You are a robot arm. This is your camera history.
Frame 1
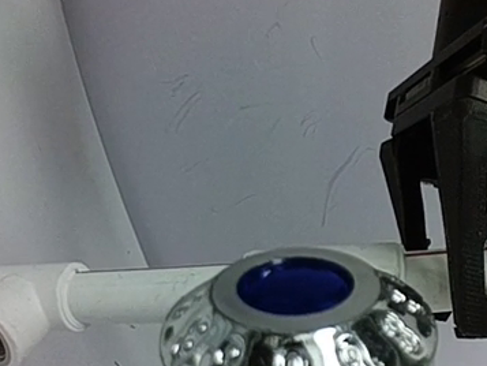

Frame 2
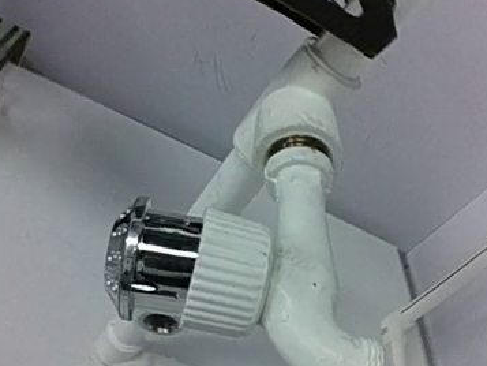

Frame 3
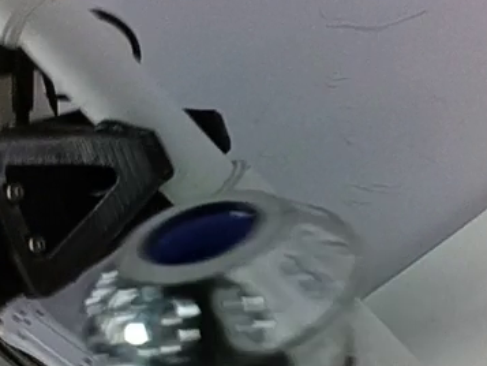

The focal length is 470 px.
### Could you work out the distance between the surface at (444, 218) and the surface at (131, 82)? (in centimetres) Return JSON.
{"estimate_cm": 53.3}

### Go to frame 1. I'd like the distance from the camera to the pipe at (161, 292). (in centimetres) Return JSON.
{"estimate_cm": 19.3}

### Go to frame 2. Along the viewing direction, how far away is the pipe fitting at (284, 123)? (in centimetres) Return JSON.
{"estimate_cm": 18.7}

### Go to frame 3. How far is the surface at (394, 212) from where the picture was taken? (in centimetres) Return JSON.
{"estimate_cm": 57.9}

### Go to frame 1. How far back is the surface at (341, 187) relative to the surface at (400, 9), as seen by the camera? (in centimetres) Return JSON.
{"estimate_cm": 11.5}

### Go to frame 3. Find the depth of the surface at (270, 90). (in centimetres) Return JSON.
{"estimate_cm": 53.3}

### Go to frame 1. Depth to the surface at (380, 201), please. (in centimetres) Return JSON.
{"estimate_cm": 55.8}

